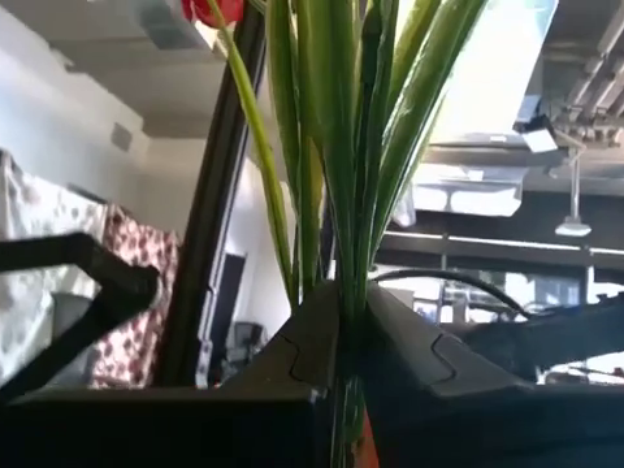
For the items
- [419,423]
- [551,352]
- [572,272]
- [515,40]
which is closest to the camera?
[419,423]

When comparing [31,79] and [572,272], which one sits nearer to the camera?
[31,79]

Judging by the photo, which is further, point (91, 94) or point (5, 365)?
point (91, 94)

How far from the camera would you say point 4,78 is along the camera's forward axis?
3.074 metres

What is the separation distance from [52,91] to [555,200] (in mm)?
4823

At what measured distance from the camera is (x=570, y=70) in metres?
2.624

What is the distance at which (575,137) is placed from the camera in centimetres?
307.5

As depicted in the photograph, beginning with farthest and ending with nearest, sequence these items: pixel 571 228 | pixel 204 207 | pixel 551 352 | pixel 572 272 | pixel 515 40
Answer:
pixel 572 272 → pixel 571 228 → pixel 515 40 → pixel 204 207 → pixel 551 352

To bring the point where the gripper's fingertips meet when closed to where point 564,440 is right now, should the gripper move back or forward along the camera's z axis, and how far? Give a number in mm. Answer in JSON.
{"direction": "back", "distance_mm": 74}

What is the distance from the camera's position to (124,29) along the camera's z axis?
9.959 ft

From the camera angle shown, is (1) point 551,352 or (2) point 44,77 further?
(2) point 44,77

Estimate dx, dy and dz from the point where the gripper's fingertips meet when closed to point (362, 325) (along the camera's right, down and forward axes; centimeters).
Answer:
(0.0, 0.3, -1.7)

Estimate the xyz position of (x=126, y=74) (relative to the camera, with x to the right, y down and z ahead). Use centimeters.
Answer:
(-156.4, -134.6, 352.5)

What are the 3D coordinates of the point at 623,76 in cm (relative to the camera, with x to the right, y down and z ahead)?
(195.5, -99.1, 259.3)

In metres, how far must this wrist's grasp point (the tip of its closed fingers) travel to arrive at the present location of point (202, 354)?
0.325

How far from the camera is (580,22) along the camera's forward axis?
91.17 inches

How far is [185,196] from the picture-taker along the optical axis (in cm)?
359.2

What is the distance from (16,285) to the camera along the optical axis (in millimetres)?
2246

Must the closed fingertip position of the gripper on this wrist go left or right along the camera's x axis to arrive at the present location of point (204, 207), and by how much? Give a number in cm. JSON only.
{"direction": "left", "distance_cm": 12.1}

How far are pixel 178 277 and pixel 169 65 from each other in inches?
132.98

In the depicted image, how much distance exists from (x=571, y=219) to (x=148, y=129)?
389.4 centimetres

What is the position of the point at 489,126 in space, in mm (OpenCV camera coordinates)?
(1202, -728, 2829)

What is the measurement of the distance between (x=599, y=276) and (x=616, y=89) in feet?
6.980

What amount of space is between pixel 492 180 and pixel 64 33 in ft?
12.136

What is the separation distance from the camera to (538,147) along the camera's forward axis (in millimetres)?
2907

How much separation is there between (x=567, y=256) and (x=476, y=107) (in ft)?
8.048

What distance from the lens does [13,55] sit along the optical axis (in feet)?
10.259
